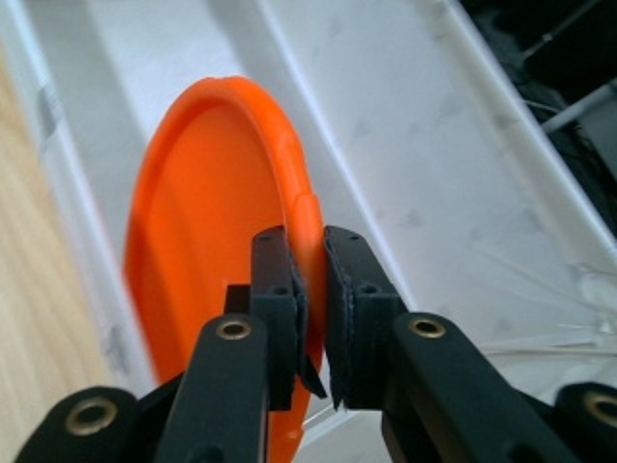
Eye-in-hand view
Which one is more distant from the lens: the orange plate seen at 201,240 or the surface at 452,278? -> My answer is the surface at 452,278.
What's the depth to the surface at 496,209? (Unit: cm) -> The camera is 33.1 centimeters from the surface at 496,209.
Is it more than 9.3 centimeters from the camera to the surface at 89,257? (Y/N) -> Y
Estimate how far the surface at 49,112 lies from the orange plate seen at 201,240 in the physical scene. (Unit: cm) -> I get 8.6 centimeters.
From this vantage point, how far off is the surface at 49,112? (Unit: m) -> Looks like 0.154 meters.
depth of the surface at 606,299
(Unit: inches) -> 11.2 inches from the camera.
